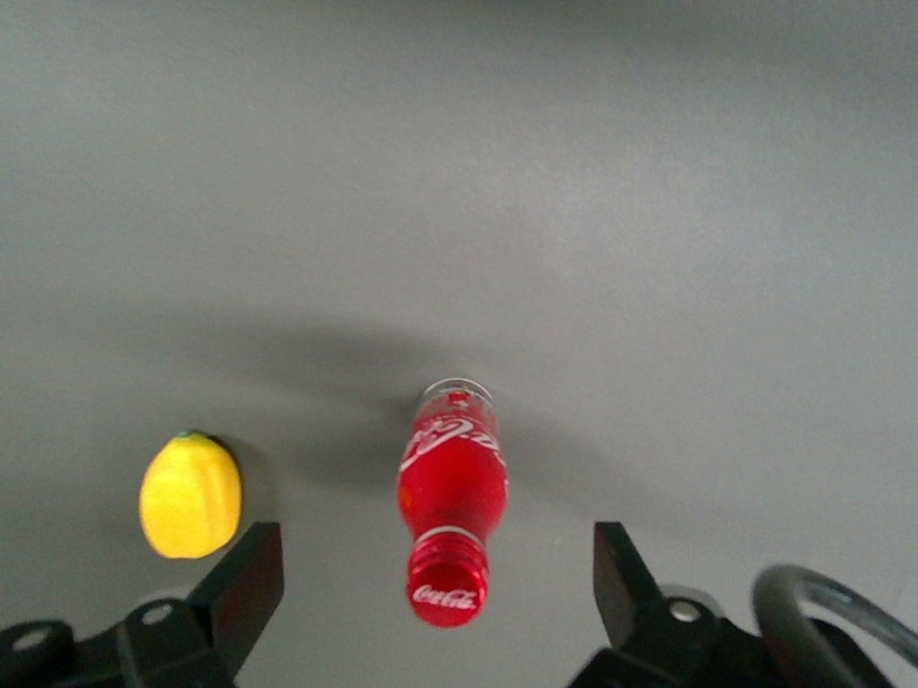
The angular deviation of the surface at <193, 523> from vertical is 74 degrees.
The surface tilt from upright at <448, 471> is 20 degrees.
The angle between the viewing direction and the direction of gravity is 11 degrees.
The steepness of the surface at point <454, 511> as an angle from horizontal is 89 degrees.
